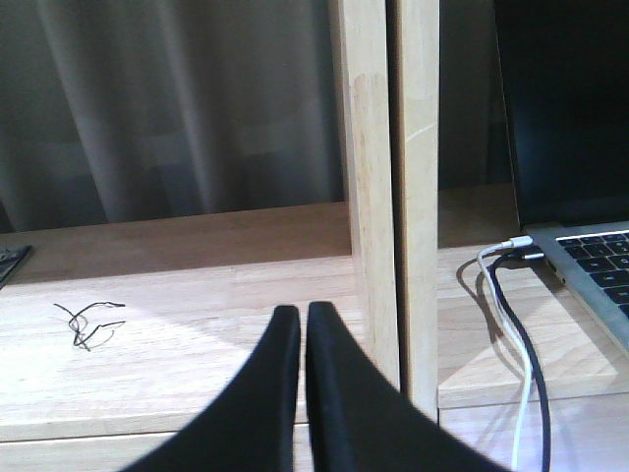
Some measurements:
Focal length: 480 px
Which is closest to the camera between the spot at pixel (82, 46) and the spot at pixel (401, 437)?
Answer: The spot at pixel (401, 437)
i need the depth for the spot at pixel (154, 171)
Use mm.
Answer: 645 millimeters
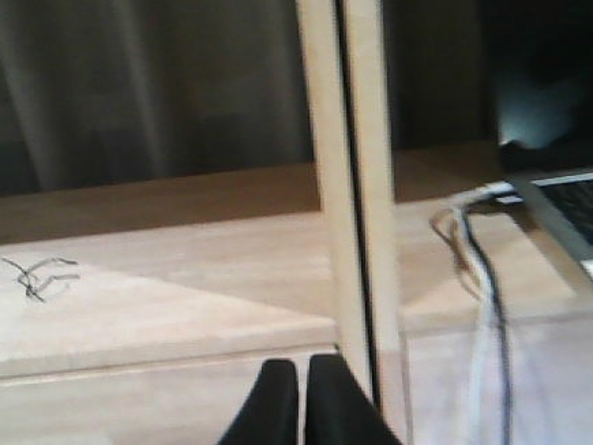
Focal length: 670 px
Which is closest to the camera between the spot at pixel (198, 320) and the spot at pixel (111, 217)?
Answer: The spot at pixel (198, 320)
i need the depth for the spot at pixel (391, 18)
Use mm.
Answer: 704 millimeters
